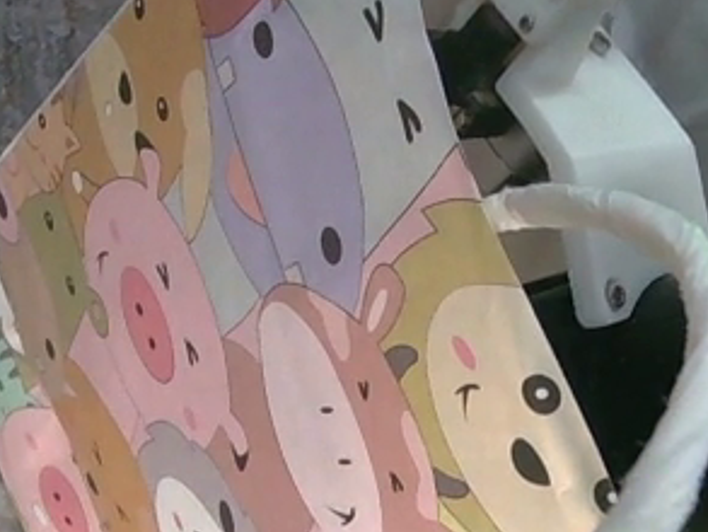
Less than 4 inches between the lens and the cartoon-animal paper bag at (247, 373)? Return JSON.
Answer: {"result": false}
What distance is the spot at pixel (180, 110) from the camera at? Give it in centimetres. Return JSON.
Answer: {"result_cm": 18.7}
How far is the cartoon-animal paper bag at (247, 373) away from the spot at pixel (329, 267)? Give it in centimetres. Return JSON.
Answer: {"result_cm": 4.2}
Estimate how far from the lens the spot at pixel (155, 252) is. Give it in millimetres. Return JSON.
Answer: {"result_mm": 210}
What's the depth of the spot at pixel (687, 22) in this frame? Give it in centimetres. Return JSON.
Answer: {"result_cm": 23.4}
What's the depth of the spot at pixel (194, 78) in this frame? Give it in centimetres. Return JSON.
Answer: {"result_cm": 18.1}
